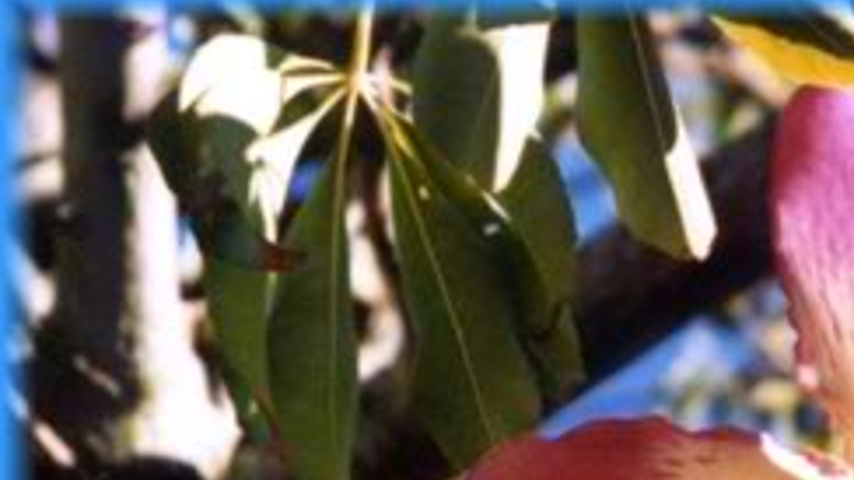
what depth is the palmate leaf at (239,180) at
Report lengths in cm. Digits only.
Answer:
75.2
Tell me the distance from the camera to the brown branch at (670,292). Report lengths in cm. Digits only.
Answer:
104.2
Quick sanity check: the point at (495,50) more than 100cm out from the camera?
Answer:
No.
What's the depth to the point at (607,275)? Report lengths in cm. Digits only.
Answer:
103.9
Estimate the true distance between the palmate leaf at (239,180) and the brown branch at (670,292). Report lengths in cm. Digits only.
Answer:
29.6
Estimate the camera's range to the point at (645,275). Report lengths in cm. Digits only.
Answer:
103.5
